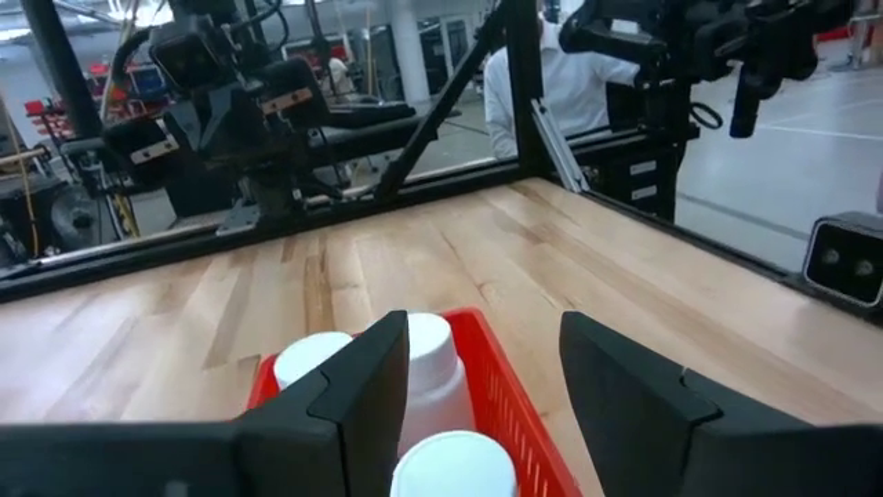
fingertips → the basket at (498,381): 9.8 cm
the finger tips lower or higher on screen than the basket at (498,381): higher
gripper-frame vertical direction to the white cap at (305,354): down
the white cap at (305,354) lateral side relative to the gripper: left
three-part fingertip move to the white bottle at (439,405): left 1.3 cm, down 7.8 cm and forward 6.9 cm
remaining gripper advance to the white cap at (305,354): 6.9 cm
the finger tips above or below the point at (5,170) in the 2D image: below
